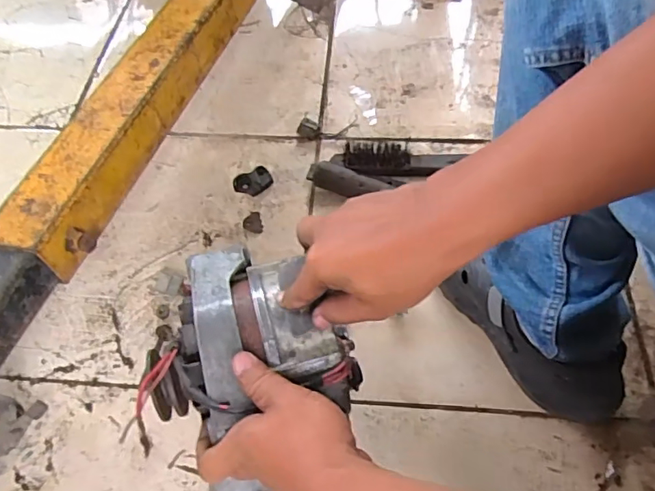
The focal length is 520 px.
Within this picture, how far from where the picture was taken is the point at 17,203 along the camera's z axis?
539mm

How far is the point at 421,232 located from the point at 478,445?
1.204 feet

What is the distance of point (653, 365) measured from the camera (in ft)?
1.968

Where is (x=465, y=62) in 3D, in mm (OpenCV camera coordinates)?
(237, -314, 893)

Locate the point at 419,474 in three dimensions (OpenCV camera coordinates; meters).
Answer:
(0.096, 0.240, 0.544)

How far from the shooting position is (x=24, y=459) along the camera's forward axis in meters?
0.563

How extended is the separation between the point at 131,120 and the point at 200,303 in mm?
299

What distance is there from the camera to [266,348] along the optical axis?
0.390 metres

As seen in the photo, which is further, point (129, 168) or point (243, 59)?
point (243, 59)

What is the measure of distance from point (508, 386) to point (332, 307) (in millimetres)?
332

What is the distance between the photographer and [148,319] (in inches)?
25.61

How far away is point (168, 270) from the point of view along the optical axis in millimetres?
654

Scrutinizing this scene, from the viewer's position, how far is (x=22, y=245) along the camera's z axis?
514mm

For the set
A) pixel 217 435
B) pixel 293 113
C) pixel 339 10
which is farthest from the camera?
pixel 339 10

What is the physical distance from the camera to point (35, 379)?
2.002 feet

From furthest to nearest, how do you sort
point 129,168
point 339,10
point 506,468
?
point 339,10, point 129,168, point 506,468

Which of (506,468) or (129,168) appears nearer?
(506,468)

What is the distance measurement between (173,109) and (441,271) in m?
0.509

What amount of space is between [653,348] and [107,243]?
0.704 meters

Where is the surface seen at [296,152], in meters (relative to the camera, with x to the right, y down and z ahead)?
(-0.047, -0.142, 0.797)

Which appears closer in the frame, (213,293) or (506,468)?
(213,293)

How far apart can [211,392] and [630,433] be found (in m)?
0.460

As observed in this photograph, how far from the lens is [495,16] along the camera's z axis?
3.111 ft
